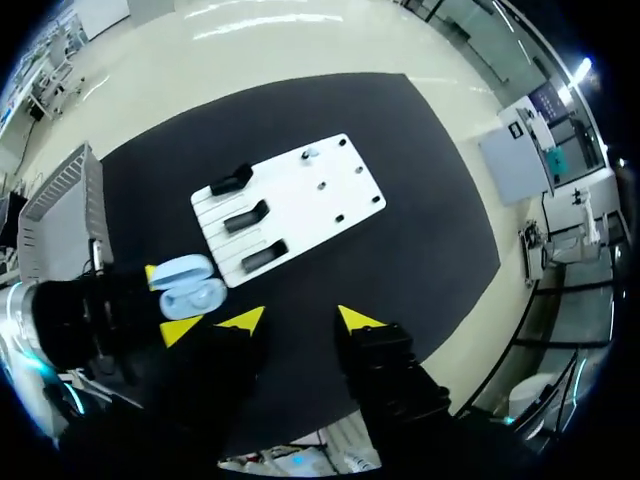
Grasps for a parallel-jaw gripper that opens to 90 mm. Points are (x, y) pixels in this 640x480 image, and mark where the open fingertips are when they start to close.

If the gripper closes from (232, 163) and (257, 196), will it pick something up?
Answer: Yes

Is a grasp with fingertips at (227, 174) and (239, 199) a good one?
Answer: Yes

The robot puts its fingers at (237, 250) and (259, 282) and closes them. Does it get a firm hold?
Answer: Yes

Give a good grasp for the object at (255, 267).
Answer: [[257, 244], [271, 270]]

